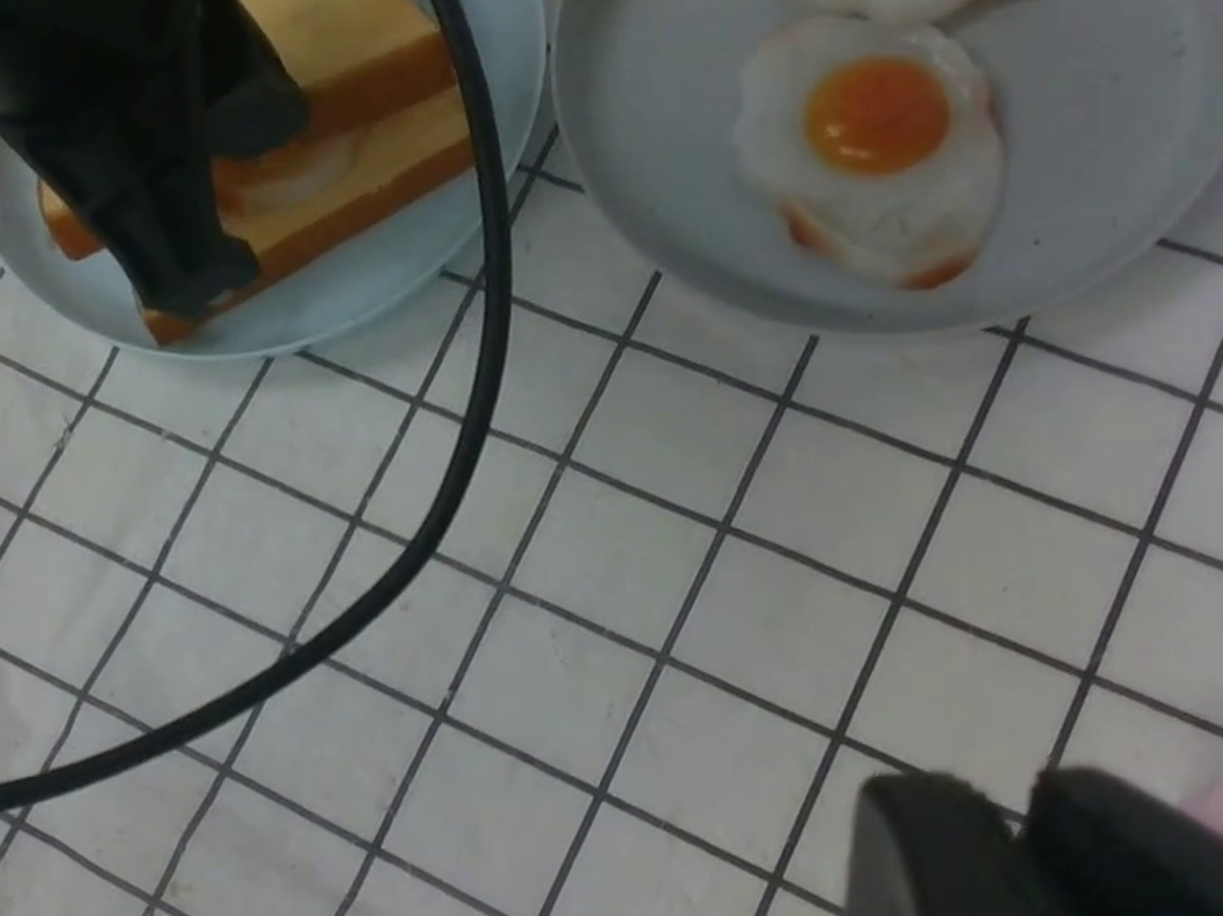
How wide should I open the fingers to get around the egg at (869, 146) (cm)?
About 7.5 centimetres.
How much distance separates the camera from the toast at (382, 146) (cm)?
About 44.3 centimetres.
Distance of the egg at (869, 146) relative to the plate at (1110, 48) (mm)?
About 74 millimetres.
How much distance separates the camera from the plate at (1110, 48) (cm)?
About 42.1 centimetres.
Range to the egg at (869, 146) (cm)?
About 41.9 centimetres.
